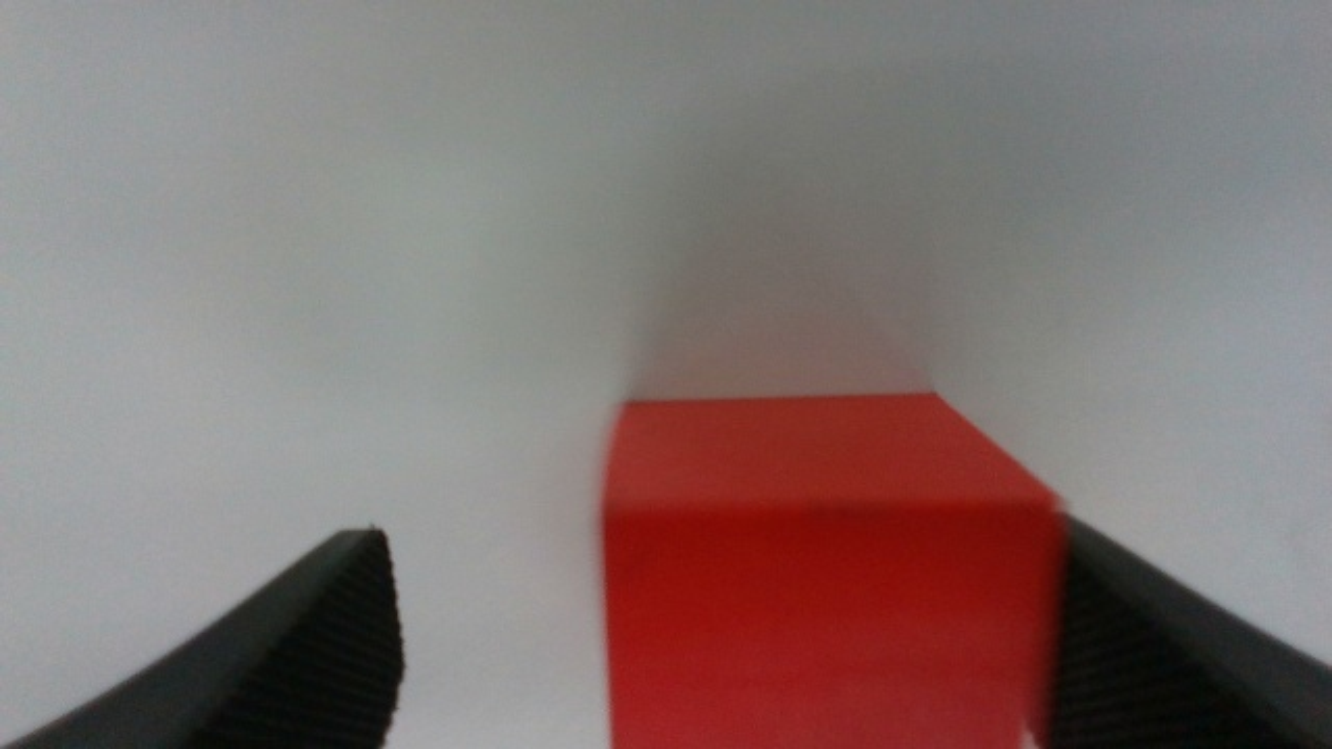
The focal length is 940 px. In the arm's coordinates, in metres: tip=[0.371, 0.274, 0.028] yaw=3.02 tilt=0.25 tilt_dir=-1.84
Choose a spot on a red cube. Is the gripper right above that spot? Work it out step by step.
Red cube: pixel (835, 539)
Spot straight below the gripper: (710, 633)
Offset right in the picture: about 0.013 m
Offset up in the picture: about 0.014 m
Picture right, in the arm's axes = (cos(yaw), sin(yaw)) = (cos(3.02), sin(3.02)) = (-0.993, 0.121)
Picture up, in the arm's axes = (-sin(yaw), cos(yaw)) = (-0.121, -0.993)
Move = offset right * picture right + offset up * picture up = 0.013 * (-0.993, 0.121) + 0.014 * (-0.121, -0.993) = (-0.015, -0.012) m
New position = tip + move = (0.371, 0.274) + (-0.015, -0.012) = (0.356, 0.262) m
Distance to move = sqrt((-0.015)^2 + (-0.012)^2) = 0.019 m
Lined up (within 0.02 m)? 0.019 < 0.02, so yes
